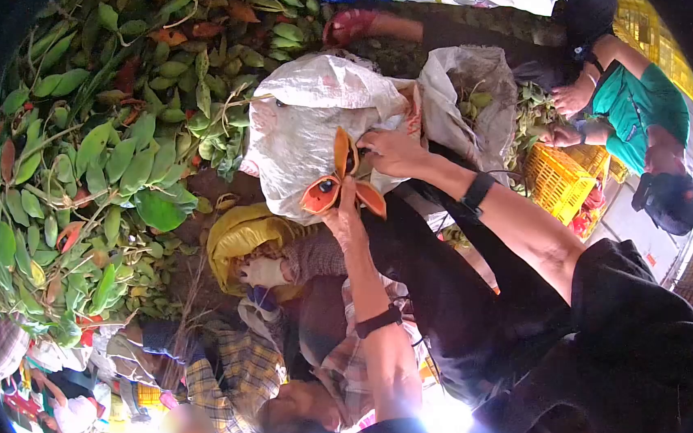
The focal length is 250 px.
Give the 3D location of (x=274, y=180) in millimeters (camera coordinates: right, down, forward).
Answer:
(-135, -69, 456)

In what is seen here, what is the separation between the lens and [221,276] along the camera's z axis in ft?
2.629

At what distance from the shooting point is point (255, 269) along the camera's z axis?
663mm

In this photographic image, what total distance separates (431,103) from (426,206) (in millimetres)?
286

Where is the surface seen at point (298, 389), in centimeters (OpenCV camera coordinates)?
(-10.5, 37.1, 43.9)

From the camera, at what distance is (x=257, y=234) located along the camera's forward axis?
0.628 meters

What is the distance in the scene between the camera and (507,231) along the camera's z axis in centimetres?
26.9

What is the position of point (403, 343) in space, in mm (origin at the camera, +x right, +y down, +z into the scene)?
(82, 182, 321)

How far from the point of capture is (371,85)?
0.372 metres

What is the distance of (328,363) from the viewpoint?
46.1 centimetres

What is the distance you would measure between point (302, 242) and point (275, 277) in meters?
0.119

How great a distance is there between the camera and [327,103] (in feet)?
1.324

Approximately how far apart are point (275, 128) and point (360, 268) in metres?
0.307

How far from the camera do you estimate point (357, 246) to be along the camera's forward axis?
0.375 metres

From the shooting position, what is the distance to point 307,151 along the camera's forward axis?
43.7 cm
